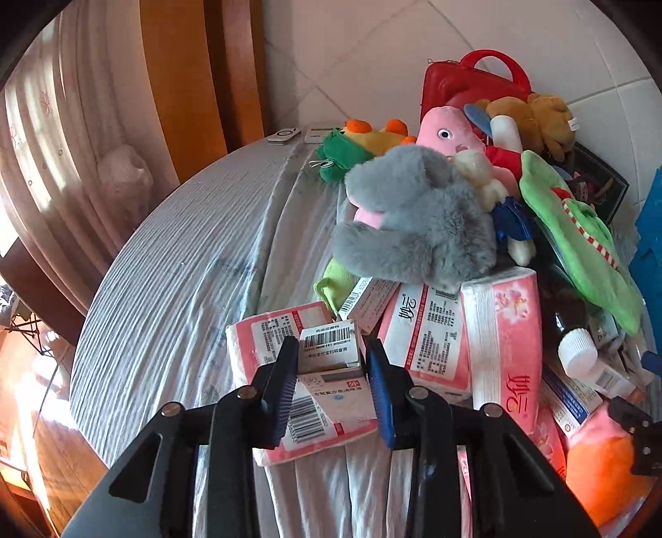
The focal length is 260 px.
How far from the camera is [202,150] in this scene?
612 millimetres

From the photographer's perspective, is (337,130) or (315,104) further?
(315,104)

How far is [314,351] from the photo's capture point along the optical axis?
10.9 cm

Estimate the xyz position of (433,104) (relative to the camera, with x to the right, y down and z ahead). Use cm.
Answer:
(20.6, -34.9, 38.9)

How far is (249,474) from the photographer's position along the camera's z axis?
0.044 m

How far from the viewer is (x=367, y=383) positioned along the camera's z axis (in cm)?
10.4

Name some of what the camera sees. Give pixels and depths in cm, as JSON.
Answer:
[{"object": "tissue packs", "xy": [503, 331], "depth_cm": 12.1}, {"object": "cloth", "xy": [186, 248], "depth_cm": 31.8}]

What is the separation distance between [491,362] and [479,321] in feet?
0.090

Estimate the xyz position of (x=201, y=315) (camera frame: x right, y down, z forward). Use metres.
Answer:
(-0.141, 0.039, 0.252)

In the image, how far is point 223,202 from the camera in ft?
1.261

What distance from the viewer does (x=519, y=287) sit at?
11.3 cm

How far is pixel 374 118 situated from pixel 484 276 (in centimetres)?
59.8

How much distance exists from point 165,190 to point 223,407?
3.849ft

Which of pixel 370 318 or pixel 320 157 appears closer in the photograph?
pixel 370 318

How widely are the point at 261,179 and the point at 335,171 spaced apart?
0.478 feet

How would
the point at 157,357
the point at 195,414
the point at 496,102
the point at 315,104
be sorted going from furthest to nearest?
1. the point at 315,104
2. the point at 496,102
3. the point at 157,357
4. the point at 195,414

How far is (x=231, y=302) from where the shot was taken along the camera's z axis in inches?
10.34

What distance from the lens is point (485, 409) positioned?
61 millimetres
